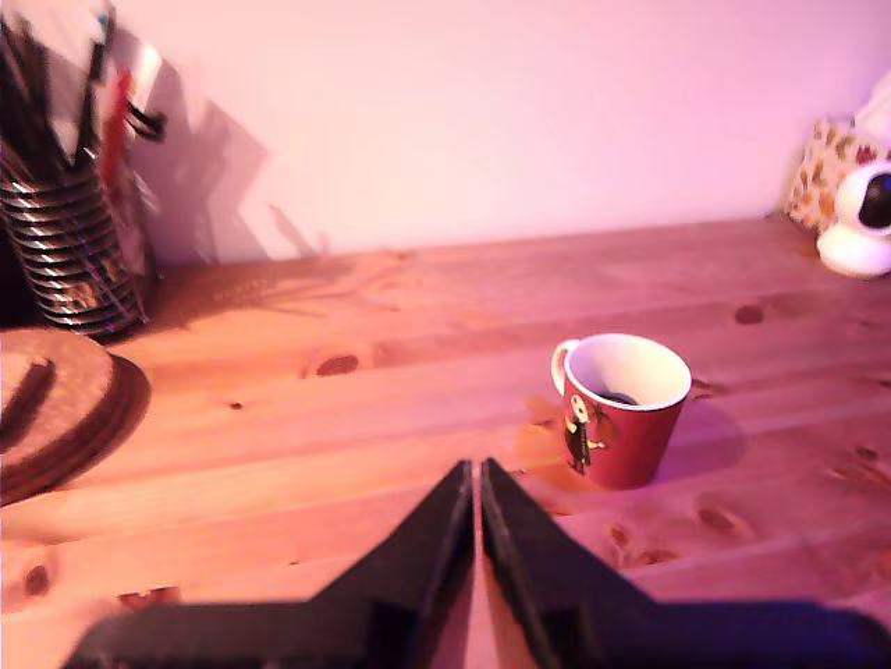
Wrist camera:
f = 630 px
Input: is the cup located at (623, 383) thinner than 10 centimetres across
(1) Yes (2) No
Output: (1) Yes
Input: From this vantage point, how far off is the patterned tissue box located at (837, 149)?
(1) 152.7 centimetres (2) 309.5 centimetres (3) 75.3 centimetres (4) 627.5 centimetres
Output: (3) 75.3 centimetres
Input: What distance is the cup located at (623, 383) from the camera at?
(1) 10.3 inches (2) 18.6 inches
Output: (2) 18.6 inches
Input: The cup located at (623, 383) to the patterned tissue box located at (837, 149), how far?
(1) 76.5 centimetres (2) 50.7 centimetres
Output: (2) 50.7 centimetres
